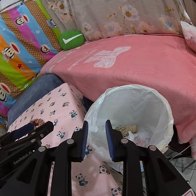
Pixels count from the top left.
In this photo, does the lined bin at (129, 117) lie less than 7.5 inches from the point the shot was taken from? No.
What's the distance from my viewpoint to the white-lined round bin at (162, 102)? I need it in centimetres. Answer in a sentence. The depth of the white-lined round bin at (162, 102) is 22.6 centimetres.
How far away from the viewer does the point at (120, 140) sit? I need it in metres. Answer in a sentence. The point at (120, 140) lies at roughly 0.078 metres from the camera.
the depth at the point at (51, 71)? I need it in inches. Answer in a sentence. In this image, the depth of the point at (51, 71) is roughly 31.0 inches.
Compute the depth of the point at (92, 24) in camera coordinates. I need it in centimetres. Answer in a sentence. The point at (92, 24) lies at roughly 83.8 centimetres from the camera.
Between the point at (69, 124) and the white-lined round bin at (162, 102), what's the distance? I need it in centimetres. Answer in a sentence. The 3D distance between the point at (69, 124) and the white-lined round bin at (162, 102) comes to 30.6 centimetres.
